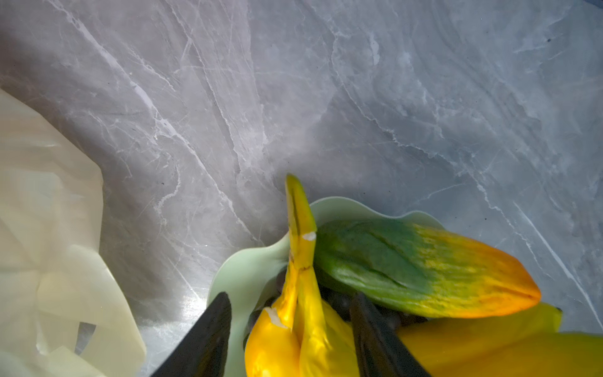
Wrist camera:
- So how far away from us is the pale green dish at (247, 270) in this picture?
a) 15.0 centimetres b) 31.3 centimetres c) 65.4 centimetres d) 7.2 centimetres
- a)
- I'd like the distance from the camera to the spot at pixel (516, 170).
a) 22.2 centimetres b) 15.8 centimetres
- a)
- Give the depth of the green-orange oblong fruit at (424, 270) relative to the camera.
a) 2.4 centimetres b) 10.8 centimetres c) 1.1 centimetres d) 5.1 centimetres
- b)
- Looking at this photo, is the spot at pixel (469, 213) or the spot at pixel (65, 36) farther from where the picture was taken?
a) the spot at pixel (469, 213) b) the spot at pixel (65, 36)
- a)
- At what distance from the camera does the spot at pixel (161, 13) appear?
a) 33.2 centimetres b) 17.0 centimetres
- b)
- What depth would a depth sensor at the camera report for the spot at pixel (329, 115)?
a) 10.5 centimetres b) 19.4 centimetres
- b)
